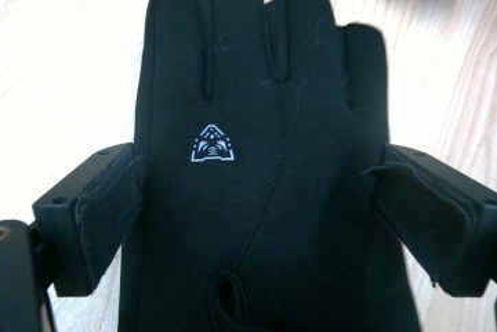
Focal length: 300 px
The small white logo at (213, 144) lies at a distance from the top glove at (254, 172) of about 1.9 centimetres.
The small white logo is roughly 1.3 centimetres across.
